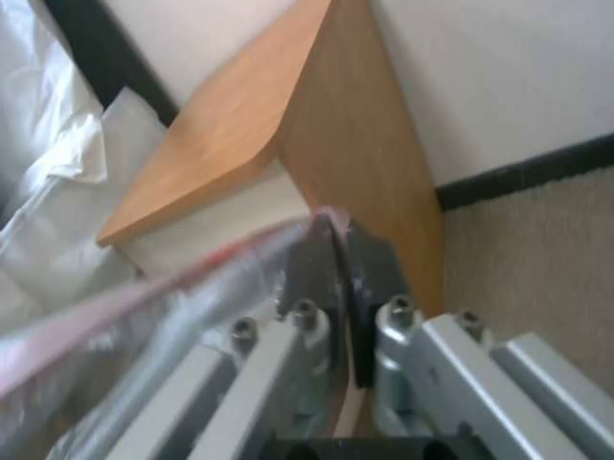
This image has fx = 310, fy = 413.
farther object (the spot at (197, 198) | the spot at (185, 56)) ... the spot at (185, 56)
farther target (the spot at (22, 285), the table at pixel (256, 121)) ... the spot at (22, 285)
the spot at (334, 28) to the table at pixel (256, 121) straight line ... 15.8 centimetres
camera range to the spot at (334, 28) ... 39.2 centimetres
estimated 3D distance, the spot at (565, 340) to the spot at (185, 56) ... 77.2 centimetres
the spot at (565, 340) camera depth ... 46.6 centimetres
